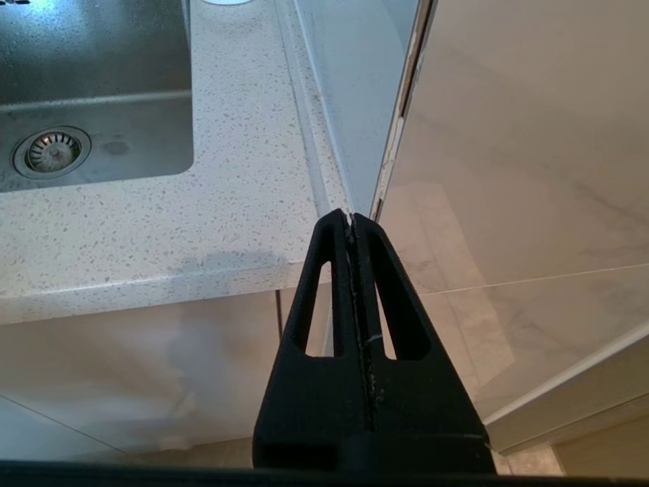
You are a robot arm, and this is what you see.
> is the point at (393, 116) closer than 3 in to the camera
No
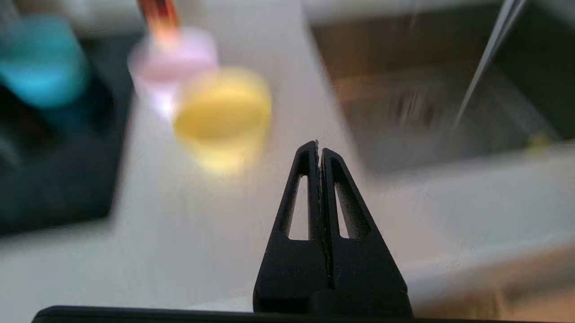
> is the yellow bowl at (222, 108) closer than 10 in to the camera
No
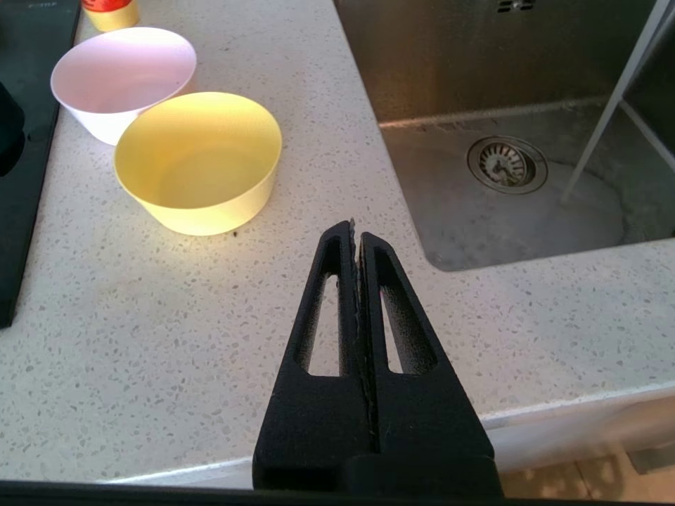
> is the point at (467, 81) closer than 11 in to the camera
No
